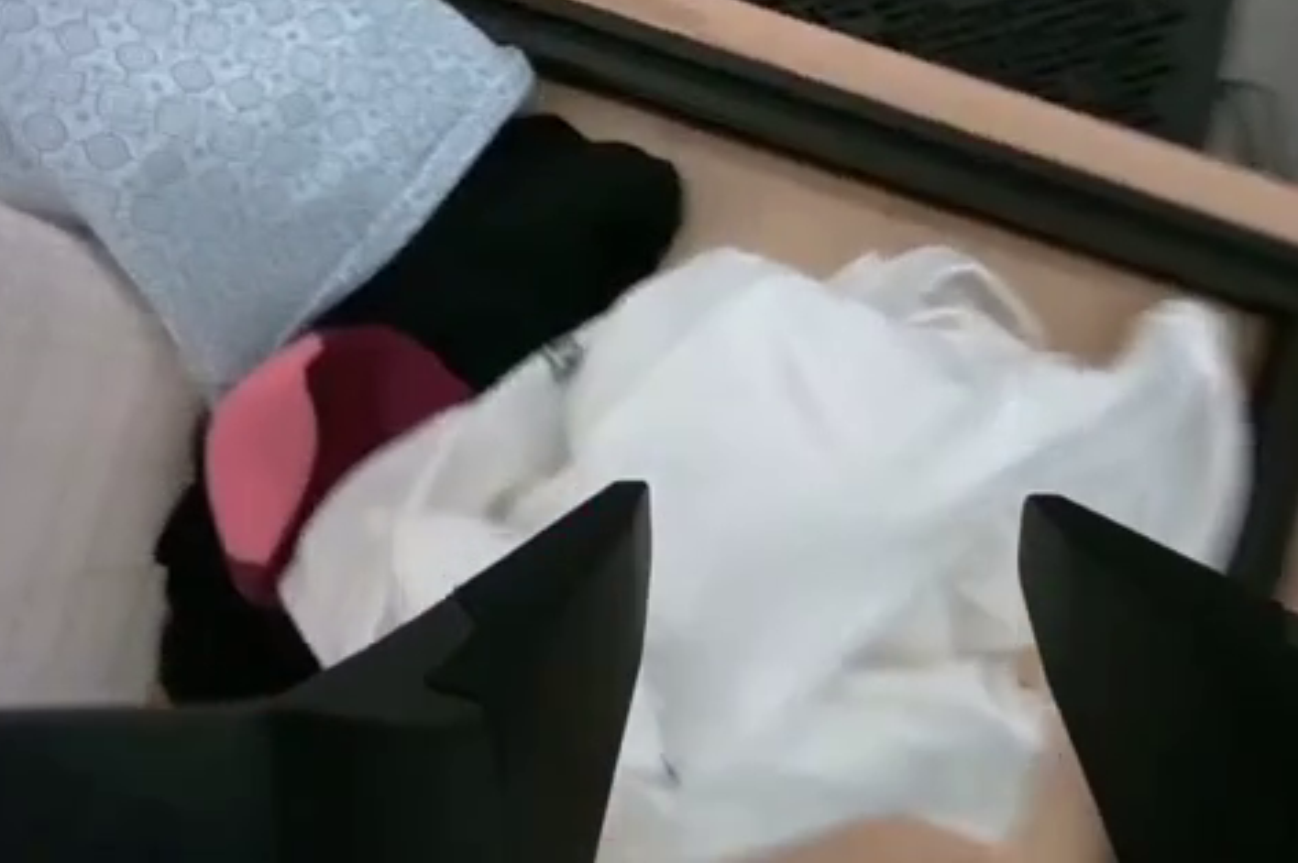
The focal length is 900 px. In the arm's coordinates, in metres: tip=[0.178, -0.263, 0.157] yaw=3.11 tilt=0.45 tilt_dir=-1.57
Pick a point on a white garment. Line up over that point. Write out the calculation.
White garment: at (842, 421)
Going straight down, the gripper lands at: (806, 491)
Error right in the picture ~ 0.009 m
Error up in the picture ~ 0.015 m
Picture right, in the arm's axes = (cos(yaw), sin(yaw)) = (cos(3.11), sin(3.11)) = (-1.000, 0.032)
Picture up, in the arm's axes = (-sin(yaw), cos(yaw)) = (-0.032, -1.000)
Move = error right * picture right + error up * picture up = 0.009 * (-1.000, 0.032) + 0.015 * (-0.032, -1.000) = (-0.009, -0.015) m
New position = tip + move = (0.178, -0.263) + (-0.009, -0.015) = (0.169, -0.278) m
Distance to move = sqrt((-0.009)**2 + (-0.015)**2) = 0.017 m
Lined up before moving (within 0.02 m)? 0.017 < 0.02, so yes
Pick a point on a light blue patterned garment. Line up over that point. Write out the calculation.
Light blue patterned garment: at (188, 78)
Going straight down, the gripper lands at: (806, 491)
Error right in the picture ~ -0.133 m
Error up in the picture ~ 0.088 m
Picture right, in the arm's axes = (cos(yaw), sin(yaw)) = (cos(3.11), sin(3.11)) = (-1.000, 0.032)
Picture up, in the arm's axes = (-sin(yaw), cos(yaw)) = (-0.032, -1.000)
Move = error right * picture right + error up * picture up = -0.133 * (-1.000, 0.032) + 0.088 * (-0.032, -1.000) = (0.130, -0.092) m
New position = tip + move = (0.178, -0.263) + (0.130, -0.092) = (0.308, -0.355) m
Distance to move = sqrt(0.130**2 + (-0.092)**2) = 0.159 m
Lined up before moving (within 0.02 m)? 0.159 >= 0.02, so no
